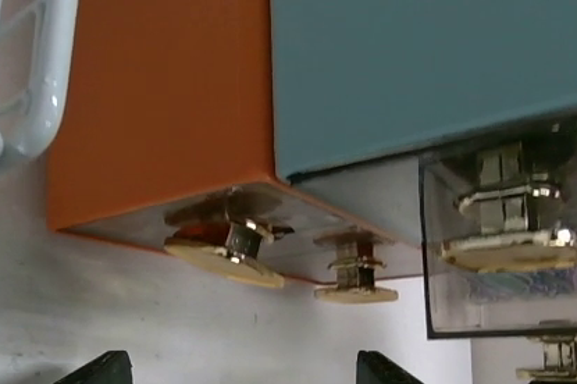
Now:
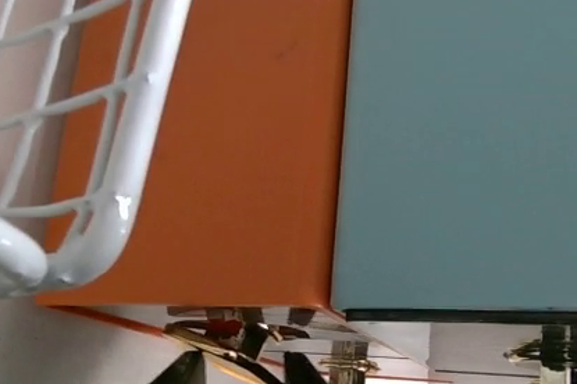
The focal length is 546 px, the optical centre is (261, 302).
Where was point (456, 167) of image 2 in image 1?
[361, 30]
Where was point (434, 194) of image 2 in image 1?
[346, 58]
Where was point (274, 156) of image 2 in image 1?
[215, 56]
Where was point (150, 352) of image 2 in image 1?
[165, 271]
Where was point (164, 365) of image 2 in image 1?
[180, 282]
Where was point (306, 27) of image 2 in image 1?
out of view
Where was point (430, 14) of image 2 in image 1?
out of view
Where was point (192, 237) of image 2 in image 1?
[160, 142]
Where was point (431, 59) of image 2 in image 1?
out of view
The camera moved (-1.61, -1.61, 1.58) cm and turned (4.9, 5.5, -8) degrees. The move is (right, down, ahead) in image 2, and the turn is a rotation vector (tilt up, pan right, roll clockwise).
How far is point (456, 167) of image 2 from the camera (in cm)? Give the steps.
In image 1: (361, 30)
Lens distortion: small
Corrected for the turn = (361, 30) rotated by (-4.9, -5.5, 8) degrees = (337, 101)
Disparity in x = 337 - 456 = -119 px
Pixels from centre = 337 - 261 = 76 px
Depth = (focal length * move right - pixels from centre * move ahead) / disparity = (546 * (-1.61) - 76 * 1.58) / (-119) = (-879.06 - 120.08) / (-119) = -999.14 / (-119) = 8.4 cm
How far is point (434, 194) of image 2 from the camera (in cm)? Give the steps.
In image 1: (346, 58)
Lens distortion: small
Corrected for the turn = (346, 58) rotated by (-4.9, -5.5, 8) degrees = (320, 124)
Disparity in x = 320 - 434 = -114 px
Pixels from centre = 320 - 261 = 59 px
Depth = (focal length * move right - pixels from centre * move ahead) / disparity = (546 * (-1.61) - 59 * 1.58) / (-114) = (-879.06 - 93.22) / (-114) = -972.28 / (-114) = 8.5 cm
